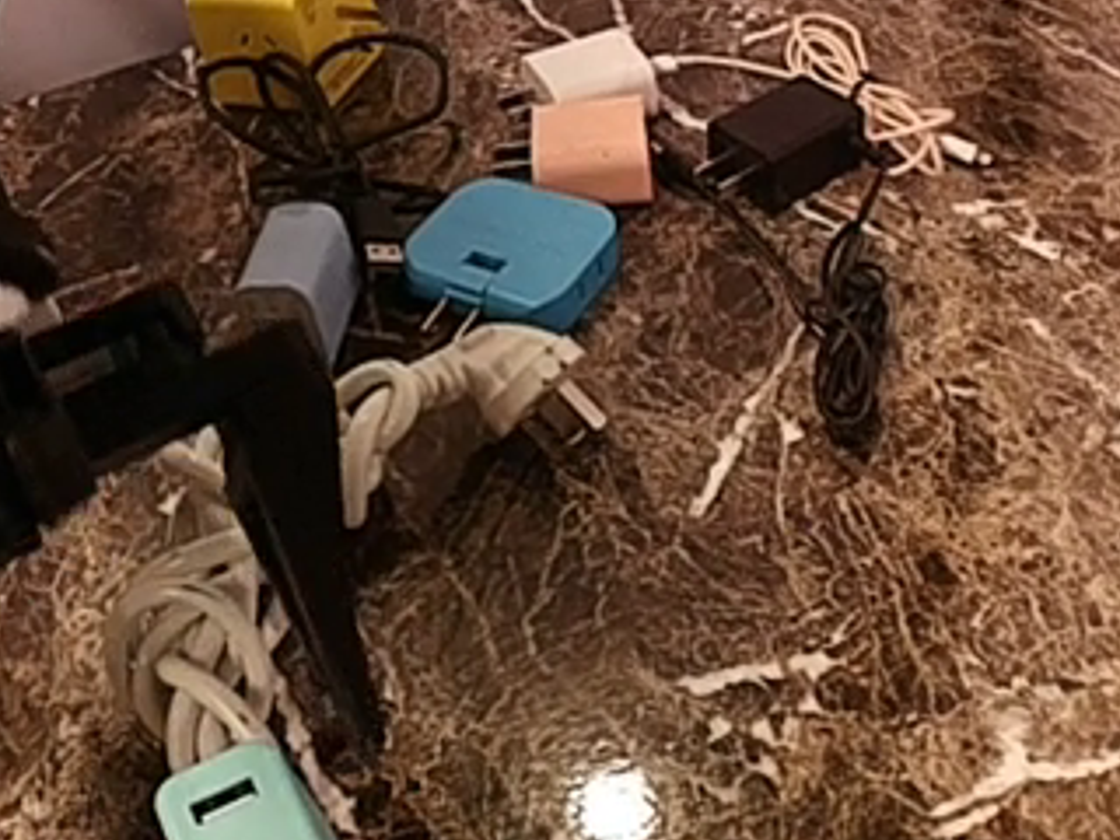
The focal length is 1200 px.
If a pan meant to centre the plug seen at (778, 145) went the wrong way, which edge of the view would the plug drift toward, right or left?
Right
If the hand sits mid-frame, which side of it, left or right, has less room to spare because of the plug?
Right
